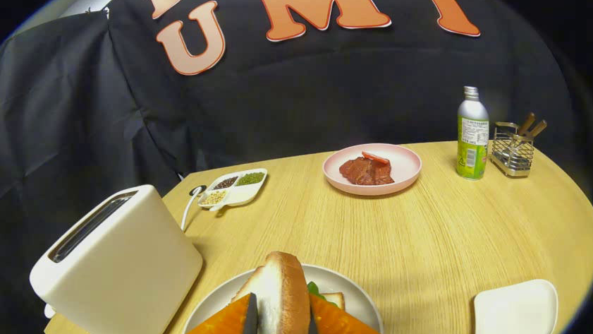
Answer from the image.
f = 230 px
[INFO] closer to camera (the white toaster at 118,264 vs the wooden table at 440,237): The white toaster
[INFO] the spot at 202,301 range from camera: 0.191 metres
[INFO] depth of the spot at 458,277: 0.190 metres
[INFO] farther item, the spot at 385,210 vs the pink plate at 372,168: The pink plate at 372,168
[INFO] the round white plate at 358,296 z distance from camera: 0.184 metres
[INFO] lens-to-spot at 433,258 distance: 0.230 metres
